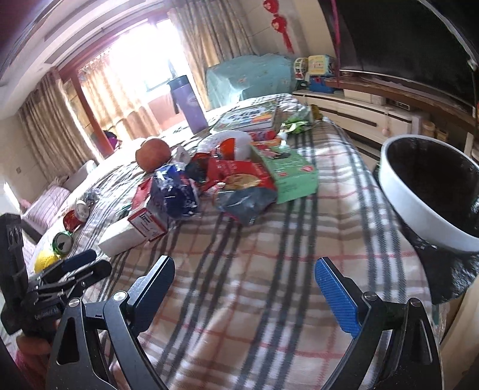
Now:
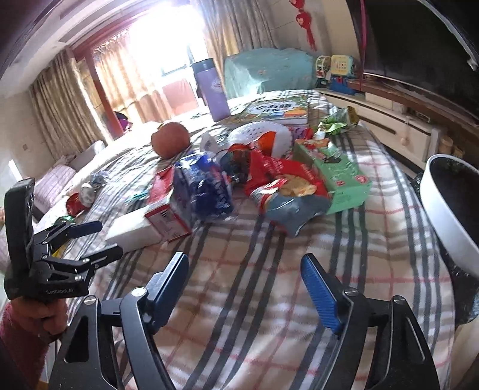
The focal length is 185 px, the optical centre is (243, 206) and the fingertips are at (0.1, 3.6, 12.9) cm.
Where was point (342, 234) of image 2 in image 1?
[291, 219]
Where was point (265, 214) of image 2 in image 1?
[225, 210]
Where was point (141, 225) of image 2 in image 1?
[126, 228]
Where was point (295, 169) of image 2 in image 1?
[247, 168]
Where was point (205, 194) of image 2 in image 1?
[173, 197]
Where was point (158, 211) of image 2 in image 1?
[137, 215]
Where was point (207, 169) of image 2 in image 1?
[176, 176]
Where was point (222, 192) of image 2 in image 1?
[188, 194]
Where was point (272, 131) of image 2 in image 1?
[231, 138]
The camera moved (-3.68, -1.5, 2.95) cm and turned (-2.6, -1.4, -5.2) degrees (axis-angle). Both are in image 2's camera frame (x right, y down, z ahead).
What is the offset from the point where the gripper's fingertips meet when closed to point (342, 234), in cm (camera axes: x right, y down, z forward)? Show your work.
In image 1: (291, 219)
Lens distortion: too large to triangulate
Depth ≈ 14.3 cm
Right of the camera ≈ 8.6 cm
Down from the camera ≈ 2.4 cm
Offset = (right, down, depth) - fingertips = (8.6, 2.4, 14.3) - (0.1, 3.6, 12.9) = (8.5, -1.2, 1.4) cm
Would closing now pinch that exact spot? no
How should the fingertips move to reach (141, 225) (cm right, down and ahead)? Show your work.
In image 1: (126, 228)
Lens distortion: significant, but it mostly cancels in the depth
Corrected for the turn = (126, 228) rotated by (2.6, 1.4, 5.2) degrees = (131, 209)
Shift in y = 209 - 225 = -16 px
Pixels from centre = 209 - 206 = 3 px
Depth = (focal length × move down - pixels from centre × move ahead) / shift = (185 × (-1.5) - 3 × 2.95) / (-16) = (-277.5 - 8.85) / (-16) = -286.35 / (-16) = 17.9 cm
Right of the camera ≈ -11.1 cm
Down from the camera ≈ 2.1 cm
Offset = (right, down, depth) - fingertips = (-11.1, 2.1, 17.9) - (0.1, 3.6, 12.9) = (-11.2, -1.5, 5.0) cm
Would closing now pinch that exact spot? no
